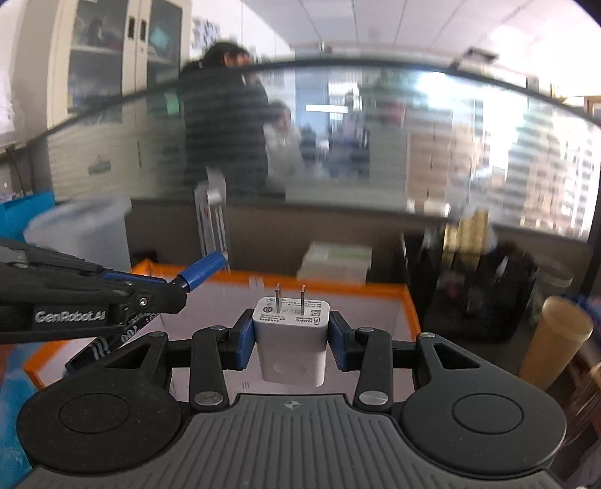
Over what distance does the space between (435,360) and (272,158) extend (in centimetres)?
37.8

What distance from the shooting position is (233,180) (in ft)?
1.417

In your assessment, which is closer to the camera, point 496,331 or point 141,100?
point 496,331

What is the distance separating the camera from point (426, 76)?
0.953 ft

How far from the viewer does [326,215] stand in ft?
1.324

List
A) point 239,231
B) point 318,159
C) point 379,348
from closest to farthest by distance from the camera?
point 379,348 → point 318,159 → point 239,231

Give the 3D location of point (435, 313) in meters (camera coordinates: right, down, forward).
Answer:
(0.183, 0.080, 0.313)

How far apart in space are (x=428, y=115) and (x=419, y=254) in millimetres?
188

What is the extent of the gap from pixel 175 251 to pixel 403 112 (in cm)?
45.7

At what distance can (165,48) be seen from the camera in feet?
3.275

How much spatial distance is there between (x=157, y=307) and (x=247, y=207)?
0.298 meters

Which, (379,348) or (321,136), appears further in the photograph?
(321,136)

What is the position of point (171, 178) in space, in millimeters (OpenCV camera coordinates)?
(-212, -129, 463)

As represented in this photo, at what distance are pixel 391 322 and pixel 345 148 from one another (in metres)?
0.240

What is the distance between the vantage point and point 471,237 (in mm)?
335

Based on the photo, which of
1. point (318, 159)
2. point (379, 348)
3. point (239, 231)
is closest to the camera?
point (379, 348)

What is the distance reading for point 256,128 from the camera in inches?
15.30

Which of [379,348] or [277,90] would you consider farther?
[277,90]

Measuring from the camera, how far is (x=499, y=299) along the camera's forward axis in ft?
0.890

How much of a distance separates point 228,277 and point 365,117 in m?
0.271

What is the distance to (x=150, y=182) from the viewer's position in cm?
48.0

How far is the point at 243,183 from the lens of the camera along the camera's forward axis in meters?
0.430

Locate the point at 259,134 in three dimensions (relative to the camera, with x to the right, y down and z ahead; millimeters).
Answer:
(-45, -171, 391)
